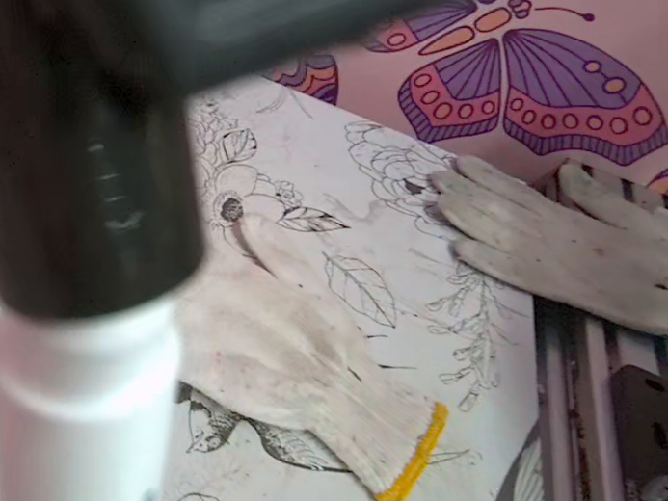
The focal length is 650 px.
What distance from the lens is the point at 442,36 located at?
23.47 inches

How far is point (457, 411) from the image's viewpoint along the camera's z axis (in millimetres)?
418

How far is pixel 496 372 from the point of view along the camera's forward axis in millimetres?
452

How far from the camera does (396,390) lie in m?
0.397

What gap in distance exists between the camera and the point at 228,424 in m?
0.344

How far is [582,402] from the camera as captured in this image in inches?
18.23

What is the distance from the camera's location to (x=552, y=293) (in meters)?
0.515

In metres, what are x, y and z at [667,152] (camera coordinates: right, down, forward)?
(0.235, -0.073, 0.640)

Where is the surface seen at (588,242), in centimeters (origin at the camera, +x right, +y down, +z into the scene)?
(16.3, -0.7, 56.6)

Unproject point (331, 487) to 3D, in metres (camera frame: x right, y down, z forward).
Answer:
(-0.005, 0.108, 0.349)

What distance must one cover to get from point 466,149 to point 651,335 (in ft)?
0.652

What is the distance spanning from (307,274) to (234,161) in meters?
0.104

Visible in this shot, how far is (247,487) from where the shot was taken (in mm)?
326

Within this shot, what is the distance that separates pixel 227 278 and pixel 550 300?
22.3 cm

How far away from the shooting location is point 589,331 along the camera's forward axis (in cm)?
50.9
